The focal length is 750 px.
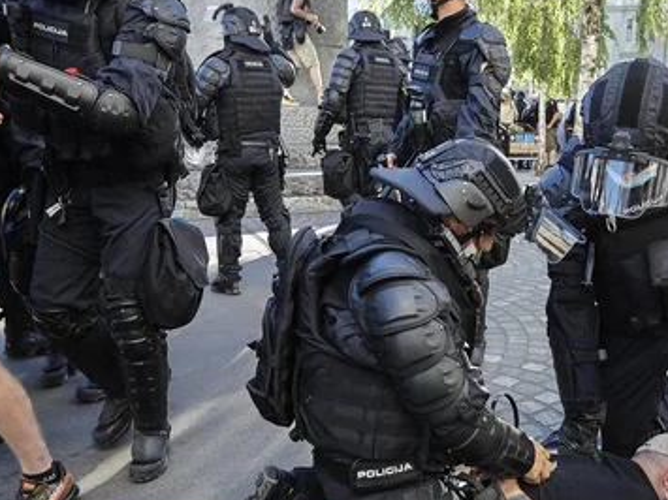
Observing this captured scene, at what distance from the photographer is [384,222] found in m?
2.17

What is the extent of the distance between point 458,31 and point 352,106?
1378mm

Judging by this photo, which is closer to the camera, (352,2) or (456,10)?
(456,10)

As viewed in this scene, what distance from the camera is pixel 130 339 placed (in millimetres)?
3237

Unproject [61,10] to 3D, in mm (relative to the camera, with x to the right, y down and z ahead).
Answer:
(-1017, -914, 3246)

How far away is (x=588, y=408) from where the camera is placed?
295 cm

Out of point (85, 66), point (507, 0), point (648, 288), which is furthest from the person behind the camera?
point (507, 0)

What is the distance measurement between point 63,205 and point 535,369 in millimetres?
2589

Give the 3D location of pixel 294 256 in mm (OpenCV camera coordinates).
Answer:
(-103, 22, 2238)

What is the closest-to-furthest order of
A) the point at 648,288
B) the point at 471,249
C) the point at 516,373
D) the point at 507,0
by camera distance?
the point at 471,249 → the point at 648,288 → the point at 516,373 → the point at 507,0

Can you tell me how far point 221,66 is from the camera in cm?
596

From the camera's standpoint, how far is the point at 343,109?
5.98 m

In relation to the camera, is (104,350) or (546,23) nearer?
(104,350)

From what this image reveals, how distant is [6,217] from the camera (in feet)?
12.3

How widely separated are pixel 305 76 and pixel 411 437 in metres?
9.27

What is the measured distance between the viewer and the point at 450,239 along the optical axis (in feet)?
7.09

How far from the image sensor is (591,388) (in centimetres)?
295

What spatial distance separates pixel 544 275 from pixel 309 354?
4.74 meters

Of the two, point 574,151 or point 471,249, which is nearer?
point 471,249

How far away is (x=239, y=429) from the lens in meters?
3.71

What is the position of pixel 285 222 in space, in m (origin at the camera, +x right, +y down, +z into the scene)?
(-0.36, -0.21, 6.31)

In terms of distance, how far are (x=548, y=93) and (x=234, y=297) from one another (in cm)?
911

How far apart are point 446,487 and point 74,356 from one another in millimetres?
2037
